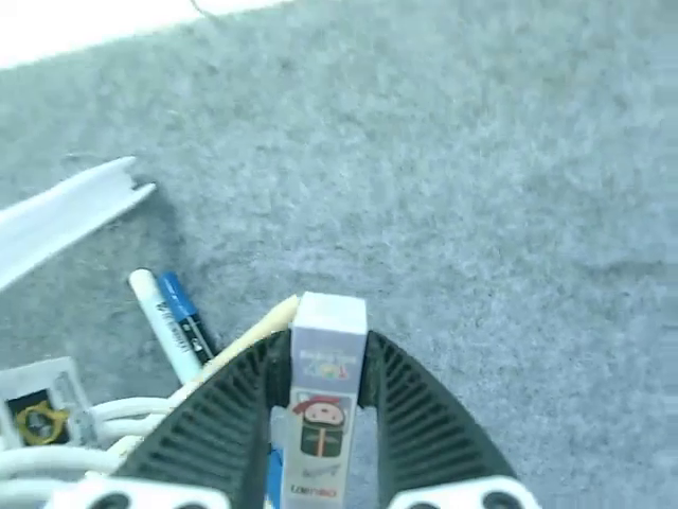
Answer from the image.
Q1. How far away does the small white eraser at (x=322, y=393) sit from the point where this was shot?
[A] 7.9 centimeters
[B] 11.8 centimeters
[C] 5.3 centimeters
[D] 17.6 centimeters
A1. [B]

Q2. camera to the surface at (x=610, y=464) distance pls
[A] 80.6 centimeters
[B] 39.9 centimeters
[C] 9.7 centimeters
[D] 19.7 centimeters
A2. [D]

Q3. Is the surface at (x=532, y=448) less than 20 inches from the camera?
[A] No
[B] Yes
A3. [B]

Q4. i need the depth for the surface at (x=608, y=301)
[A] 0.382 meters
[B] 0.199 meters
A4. [B]

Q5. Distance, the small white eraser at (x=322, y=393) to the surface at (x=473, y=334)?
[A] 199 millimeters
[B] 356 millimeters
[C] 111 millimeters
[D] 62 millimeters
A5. [C]

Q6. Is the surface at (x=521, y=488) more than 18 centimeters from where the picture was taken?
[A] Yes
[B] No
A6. [B]

